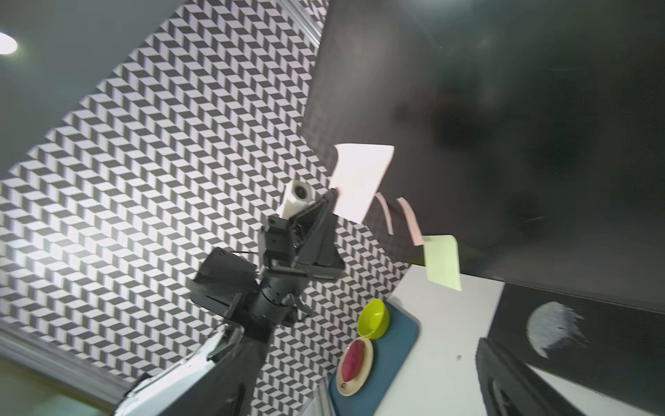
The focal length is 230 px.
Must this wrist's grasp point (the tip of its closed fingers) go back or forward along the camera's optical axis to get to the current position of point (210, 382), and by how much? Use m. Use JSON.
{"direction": "back", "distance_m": 0.024}

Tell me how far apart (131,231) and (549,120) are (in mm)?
800

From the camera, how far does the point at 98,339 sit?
58.4 centimetres

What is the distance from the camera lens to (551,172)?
15.8 cm

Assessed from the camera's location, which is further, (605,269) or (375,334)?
(375,334)

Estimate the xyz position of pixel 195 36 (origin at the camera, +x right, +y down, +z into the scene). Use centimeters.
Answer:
(-37.8, -42.2, 58.9)

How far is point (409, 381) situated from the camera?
19.03 inches

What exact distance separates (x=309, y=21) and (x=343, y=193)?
0.638 m

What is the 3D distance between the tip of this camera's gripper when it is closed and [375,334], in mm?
587

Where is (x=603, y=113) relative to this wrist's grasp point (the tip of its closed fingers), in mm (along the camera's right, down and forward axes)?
(136, -101, 27)

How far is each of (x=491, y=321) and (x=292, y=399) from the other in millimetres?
638

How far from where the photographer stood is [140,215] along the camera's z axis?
1.923 ft

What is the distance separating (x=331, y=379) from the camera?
2.184 feet

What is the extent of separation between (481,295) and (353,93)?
453mm

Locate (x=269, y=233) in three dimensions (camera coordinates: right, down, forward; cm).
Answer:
(-8.7, 2.0, 27.4)

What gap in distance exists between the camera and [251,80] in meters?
0.637

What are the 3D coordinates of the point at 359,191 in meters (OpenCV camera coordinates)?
(0.016, -0.021, 0.226)

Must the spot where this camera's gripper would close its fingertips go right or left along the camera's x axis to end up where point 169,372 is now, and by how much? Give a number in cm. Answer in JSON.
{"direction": "left", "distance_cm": 26.9}

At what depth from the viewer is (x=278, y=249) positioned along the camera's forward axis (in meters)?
0.266

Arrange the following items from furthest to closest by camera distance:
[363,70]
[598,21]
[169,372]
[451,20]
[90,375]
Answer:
[90,375] → [169,372] → [363,70] → [451,20] → [598,21]

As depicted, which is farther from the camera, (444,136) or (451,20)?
(444,136)

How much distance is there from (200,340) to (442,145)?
760 millimetres

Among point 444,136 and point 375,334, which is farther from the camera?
point 375,334

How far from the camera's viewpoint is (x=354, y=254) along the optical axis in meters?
0.764

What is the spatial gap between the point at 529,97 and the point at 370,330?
26.01 inches

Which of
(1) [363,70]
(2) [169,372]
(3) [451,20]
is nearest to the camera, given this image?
(3) [451,20]

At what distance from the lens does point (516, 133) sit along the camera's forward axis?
0.160m
